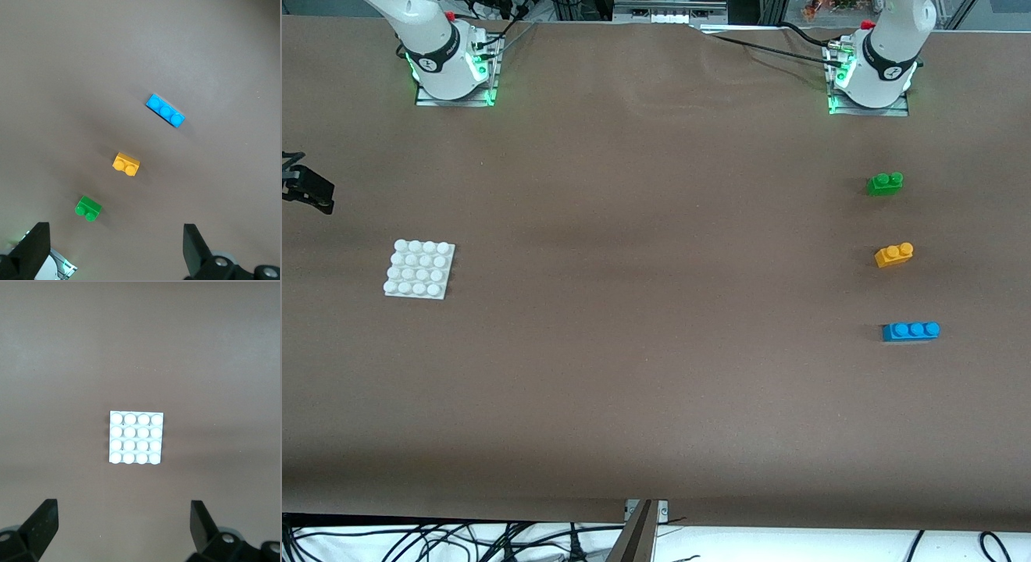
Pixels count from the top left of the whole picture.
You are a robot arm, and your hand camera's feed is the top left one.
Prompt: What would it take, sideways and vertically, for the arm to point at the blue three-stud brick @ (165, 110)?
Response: right: 8.7 cm; up: 10.4 cm

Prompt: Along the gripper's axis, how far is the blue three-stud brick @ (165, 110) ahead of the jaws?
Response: 37.0 cm

